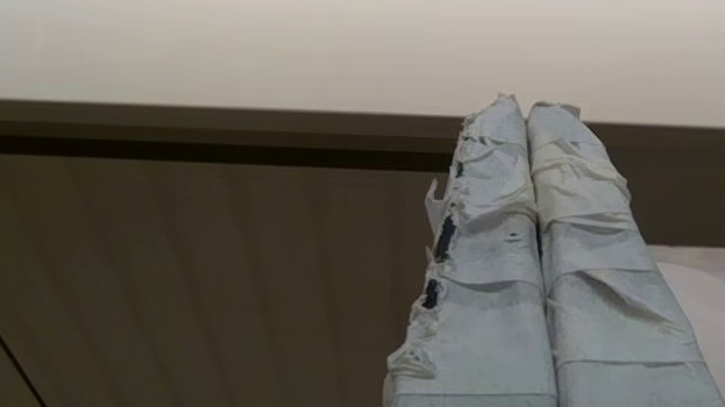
<question>is the surface at (150, 240) nearer to camera compared to the surface at (189, 388)
Options: No | Yes</question>
<answer>Yes</answer>
<question>Estimate how far from the lens the surface at (399, 231) is.
Options: 17.4 in | 10.6 in</question>
<answer>17.4 in</answer>
<question>How far does the surface at (80, 57) lie from the point of view of this shot?
Options: 4.4 in | 33.5 in | 8.7 in | 17.1 in</question>
<answer>17.1 in</answer>
<question>Please compute the straight-line distance between the surface at (703, 30) and the surface at (399, 231).
Options: 4.0 in | 1.8 in | 8.5 in</question>
<answer>8.5 in</answer>
<question>Now find how far the surface at (333, 257) is from the surface at (136, 256).
Options: 4.8 in | 9.8 in</question>
<answer>4.8 in</answer>
<question>7.7 in: is the surface at (703, 30) farther than that from the camera?
Options: No | Yes</question>
<answer>Yes</answer>
<question>Along the viewing direction, how far away is the surface at (333, 257)?
Options: 18.2 in | 25.7 in</question>
<answer>18.2 in</answer>
<question>Find the distance between the surface at (136, 256) and the camera.
Options: 41.4 in | 19.0 in</question>
<answer>19.0 in</answer>
